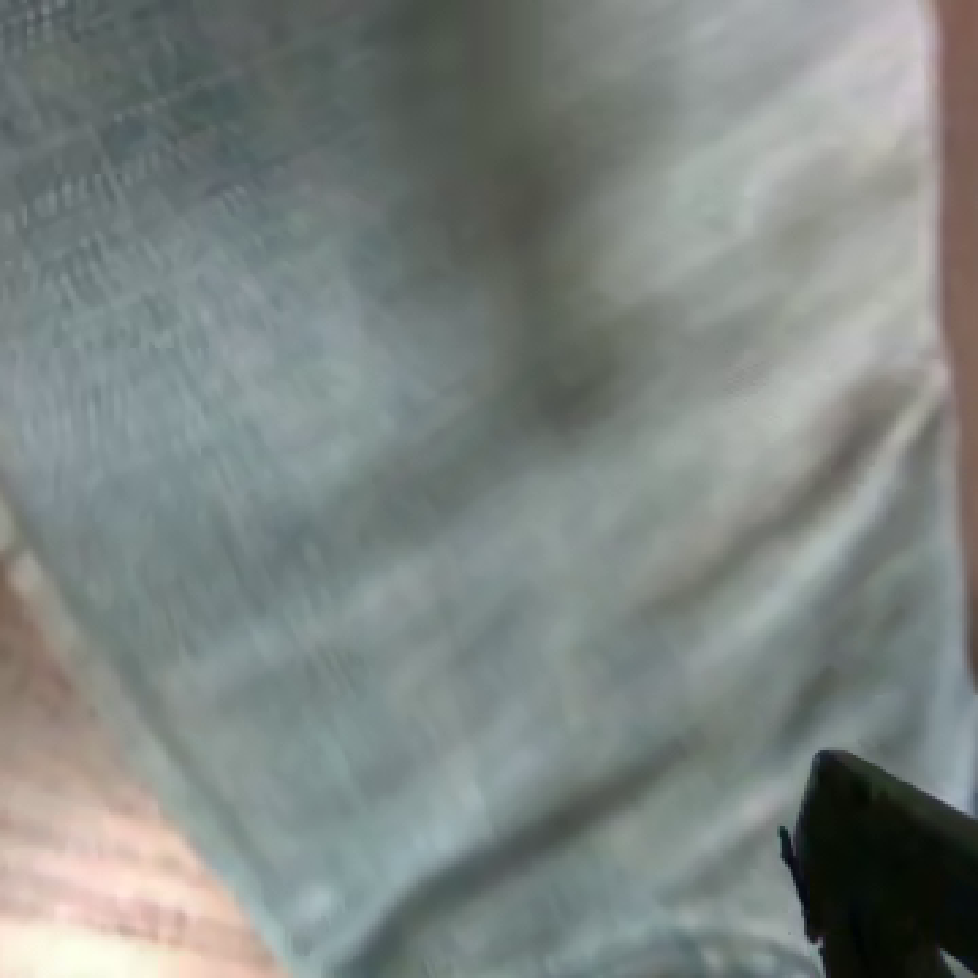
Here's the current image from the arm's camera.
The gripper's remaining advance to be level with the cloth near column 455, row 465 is 5.9 cm.
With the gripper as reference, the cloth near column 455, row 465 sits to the right.
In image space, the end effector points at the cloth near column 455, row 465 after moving up.
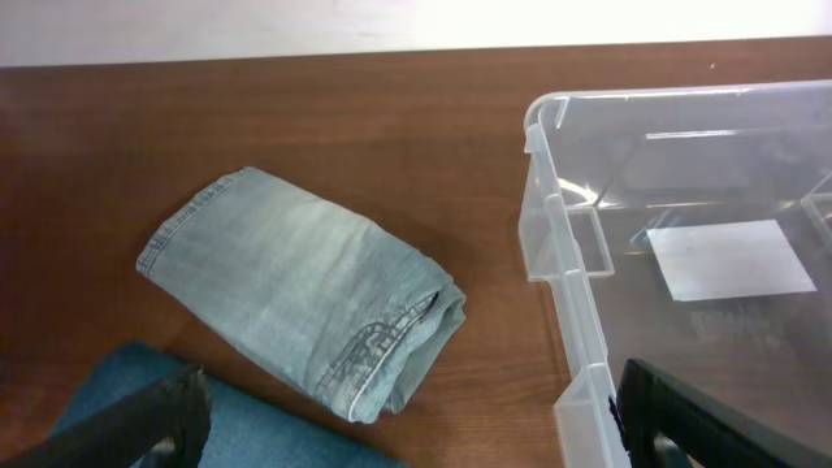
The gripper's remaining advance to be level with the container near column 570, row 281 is 12.6 cm.
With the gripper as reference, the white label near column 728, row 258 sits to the right.
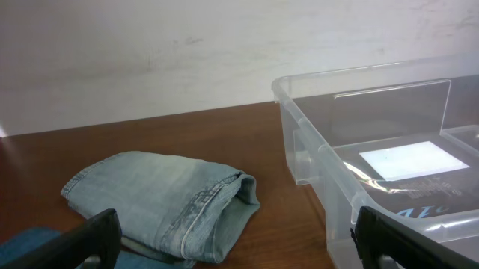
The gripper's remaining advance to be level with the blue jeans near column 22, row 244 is 9.3 cm.
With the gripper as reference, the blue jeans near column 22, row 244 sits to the left.
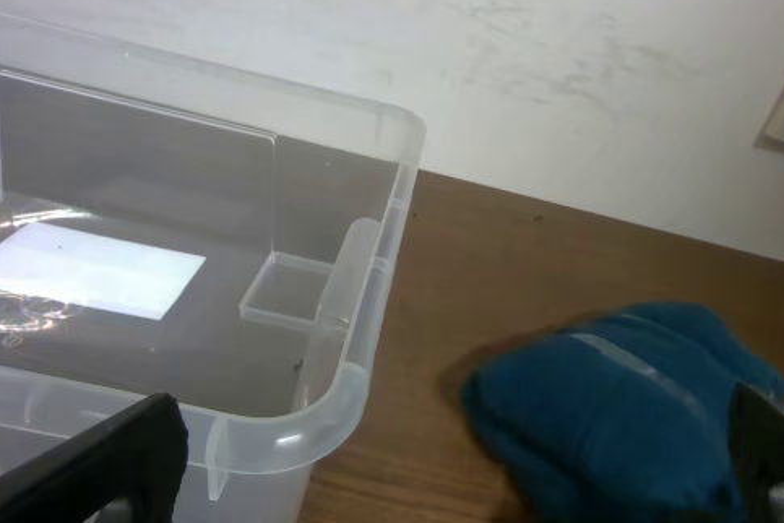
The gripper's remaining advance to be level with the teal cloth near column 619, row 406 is 13.0 cm.
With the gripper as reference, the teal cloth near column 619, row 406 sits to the right.
